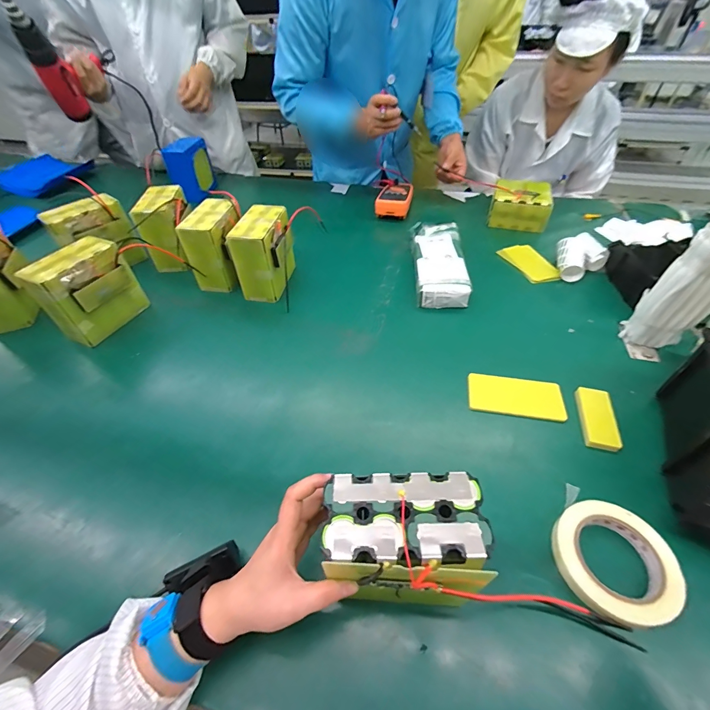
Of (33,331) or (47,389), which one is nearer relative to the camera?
(47,389)

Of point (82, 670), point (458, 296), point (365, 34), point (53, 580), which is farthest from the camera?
point (365, 34)

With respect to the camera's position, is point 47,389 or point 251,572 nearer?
point 251,572

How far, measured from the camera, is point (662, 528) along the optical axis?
0.396 meters

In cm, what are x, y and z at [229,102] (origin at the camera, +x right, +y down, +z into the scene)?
(-42.1, -84.4, 114.5)

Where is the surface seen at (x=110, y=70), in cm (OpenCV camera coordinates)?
(-72.6, -84.6, 101.6)

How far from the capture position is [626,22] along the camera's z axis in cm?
76.0

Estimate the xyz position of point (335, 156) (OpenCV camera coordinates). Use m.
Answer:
(-0.065, -0.652, 1.125)

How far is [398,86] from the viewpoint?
946mm

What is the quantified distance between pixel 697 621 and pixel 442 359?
0.414 meters

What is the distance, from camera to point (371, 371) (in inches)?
23.35

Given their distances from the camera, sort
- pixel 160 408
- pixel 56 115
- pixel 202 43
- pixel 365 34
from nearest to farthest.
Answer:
pixel 160 408 → pixel 365 34 → pixel 202 43 → pixel 56 115

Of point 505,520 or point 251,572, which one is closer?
point 251,572

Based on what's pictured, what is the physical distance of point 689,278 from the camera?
496 millimetres

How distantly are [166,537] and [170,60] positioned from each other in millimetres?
1220

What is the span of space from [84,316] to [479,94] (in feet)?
4.633

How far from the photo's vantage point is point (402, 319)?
0.678 metres

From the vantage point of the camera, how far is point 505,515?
41.7 cm

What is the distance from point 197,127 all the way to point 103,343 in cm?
86.1

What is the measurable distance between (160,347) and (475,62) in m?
1.412

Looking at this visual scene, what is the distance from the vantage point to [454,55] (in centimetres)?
96.8

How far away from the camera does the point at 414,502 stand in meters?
0.293

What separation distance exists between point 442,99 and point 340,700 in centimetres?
126.6
